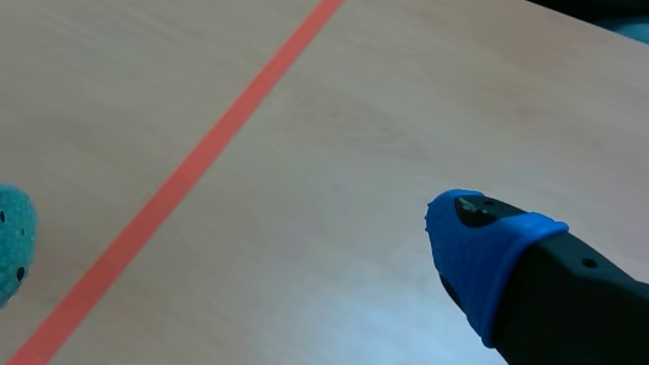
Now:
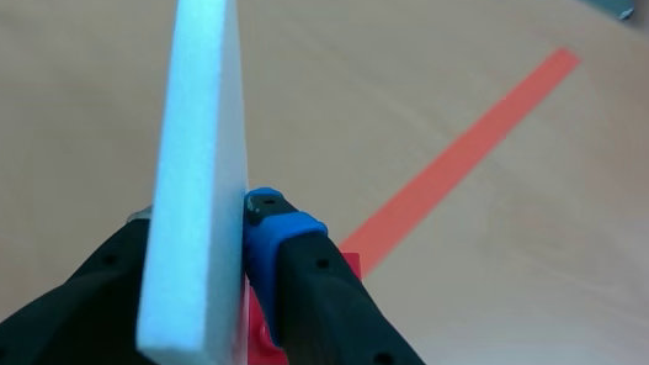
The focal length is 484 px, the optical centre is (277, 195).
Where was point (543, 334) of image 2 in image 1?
[333, 169]
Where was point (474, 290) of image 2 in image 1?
[289, 154]
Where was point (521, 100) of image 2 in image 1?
[317, 26]
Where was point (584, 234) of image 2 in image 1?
[360, 105]
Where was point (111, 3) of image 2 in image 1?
[7, 26]
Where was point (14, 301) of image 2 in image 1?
hidden
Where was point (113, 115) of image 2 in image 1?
[34, 104]
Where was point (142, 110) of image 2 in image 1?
[52, 96]
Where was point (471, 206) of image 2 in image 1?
[284, 105]
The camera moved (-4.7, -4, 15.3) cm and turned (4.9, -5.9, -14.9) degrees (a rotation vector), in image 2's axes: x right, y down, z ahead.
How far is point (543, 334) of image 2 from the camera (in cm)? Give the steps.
In image 1: (333, 169)
Lens distortion: small
Corrected for the turn = (333, 169) rotated by (-4.9, 5.9, 14.9) degrees = (383, 232)
Parallax in x = 383 - 543 = -160 px
Pixels from centre = 383 - 277 = 106 px
Depth = (focal length * move right - pixels from centre * move ahead) / parallax = (484 * (-4.7) - 106 * 15.3) / (-160) = (-2274.8 - 1621.8) / (-160) = -3896.6 / (-160) = 24.4 cm
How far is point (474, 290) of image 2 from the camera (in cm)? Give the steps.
In image 1: (289, 154)
Lens distortion: small
Corrected for the turn = (289, 154) rotated by (-4.9, 5.9, 14.9) degrees = (343, 206)
Parallax in x = 343 - 474 = -131 px
Pixels from centre = 343 - 277 = 66 px
Depth = (focal length * move right - pixels from centre * move ahead) / parallax = (484 * (-4.7) - 66 * 15.3) / (-131) = (-2274.8 - 1009.8) / (-131) = -3284.6 / (-131) = 25.1 cm
